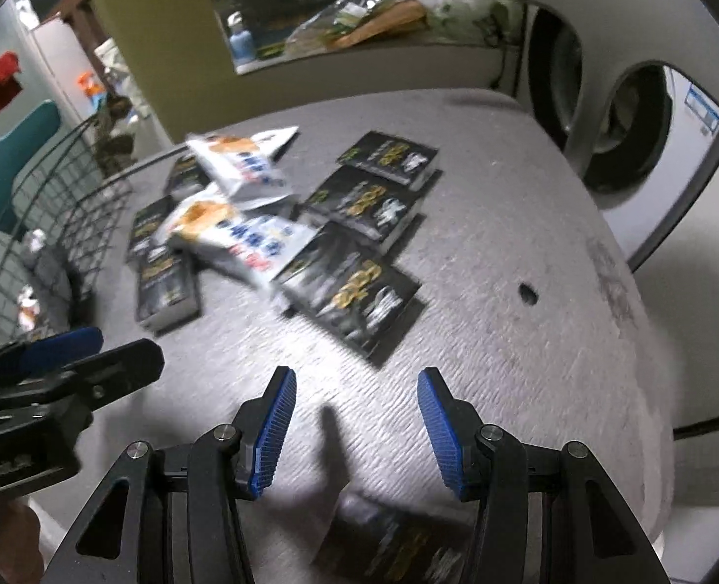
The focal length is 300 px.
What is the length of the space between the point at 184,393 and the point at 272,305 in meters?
0.081

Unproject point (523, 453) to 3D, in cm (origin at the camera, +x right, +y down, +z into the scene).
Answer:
(4.3, 4.3, 6.4)

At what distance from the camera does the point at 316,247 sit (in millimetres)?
155

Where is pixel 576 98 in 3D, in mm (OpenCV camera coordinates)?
(497, -440, 452)

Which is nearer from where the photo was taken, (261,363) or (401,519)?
(401,519)

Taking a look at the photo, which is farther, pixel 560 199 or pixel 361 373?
pixel 560 199

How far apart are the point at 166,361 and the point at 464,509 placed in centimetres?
19.9

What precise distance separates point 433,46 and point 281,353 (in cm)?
80.3

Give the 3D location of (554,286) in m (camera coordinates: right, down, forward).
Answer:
(0.120, -0.003, 0.160)

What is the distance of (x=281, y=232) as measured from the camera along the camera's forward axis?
177 mm

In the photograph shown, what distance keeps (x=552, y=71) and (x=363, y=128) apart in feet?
1.893

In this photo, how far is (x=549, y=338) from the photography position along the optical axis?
14.6 cm

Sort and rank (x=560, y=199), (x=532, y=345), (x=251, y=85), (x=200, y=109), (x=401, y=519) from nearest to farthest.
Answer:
(x=401, y=519) → (x=532, y=345) → (x=560, y=199) → (x=200, y=109) → (x=251, y=85)

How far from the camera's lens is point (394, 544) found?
0.097 metres

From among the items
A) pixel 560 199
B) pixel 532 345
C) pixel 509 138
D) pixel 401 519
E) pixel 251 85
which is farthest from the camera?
pixel 251 85

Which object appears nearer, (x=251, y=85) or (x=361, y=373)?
(x=361, y=373)

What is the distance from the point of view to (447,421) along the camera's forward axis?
3.31 inches

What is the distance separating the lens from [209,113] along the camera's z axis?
0.491 meters

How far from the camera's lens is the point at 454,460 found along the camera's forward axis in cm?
7.1

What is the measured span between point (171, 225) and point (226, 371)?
0.106 metres

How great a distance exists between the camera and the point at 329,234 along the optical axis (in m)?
0.160

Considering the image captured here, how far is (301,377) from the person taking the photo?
0.516 feet

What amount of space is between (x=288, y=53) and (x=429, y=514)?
92.7cm
